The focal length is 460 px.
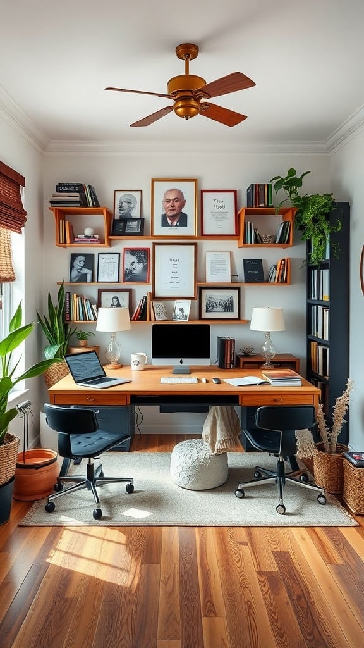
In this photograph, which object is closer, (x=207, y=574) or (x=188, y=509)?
(x=207, y=574)

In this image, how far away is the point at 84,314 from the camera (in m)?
4.20

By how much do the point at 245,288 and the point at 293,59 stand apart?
2.06m

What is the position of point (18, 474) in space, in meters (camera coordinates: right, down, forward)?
(-1.06, 0.97, 2.99)

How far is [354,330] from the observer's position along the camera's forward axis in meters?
3.70

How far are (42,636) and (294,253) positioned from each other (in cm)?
353

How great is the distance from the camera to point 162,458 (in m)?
3.76

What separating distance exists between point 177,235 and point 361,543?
112 inches

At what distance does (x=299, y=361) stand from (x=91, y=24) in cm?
298

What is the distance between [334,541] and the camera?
8.34 ft

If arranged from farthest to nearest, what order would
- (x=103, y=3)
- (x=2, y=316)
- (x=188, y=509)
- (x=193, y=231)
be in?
(x=193, y=231) > (x=2, y=316) > (x=188, y=509) > (x=103, y=3)

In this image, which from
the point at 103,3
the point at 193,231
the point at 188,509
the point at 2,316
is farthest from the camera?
the point at 193,231

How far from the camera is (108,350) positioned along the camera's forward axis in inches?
154

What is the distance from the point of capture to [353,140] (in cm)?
370

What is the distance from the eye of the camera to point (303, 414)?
2.82 m

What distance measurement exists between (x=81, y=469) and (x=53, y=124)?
275cm

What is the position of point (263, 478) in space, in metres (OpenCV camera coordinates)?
(0.55, 1.03, 3.08)

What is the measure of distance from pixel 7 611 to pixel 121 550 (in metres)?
0.64

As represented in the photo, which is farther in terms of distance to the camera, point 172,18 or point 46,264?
point 46,264

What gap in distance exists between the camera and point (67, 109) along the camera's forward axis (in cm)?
342

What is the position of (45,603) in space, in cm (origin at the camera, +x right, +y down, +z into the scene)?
(-59, 121, 201)

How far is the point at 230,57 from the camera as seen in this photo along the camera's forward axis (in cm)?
264
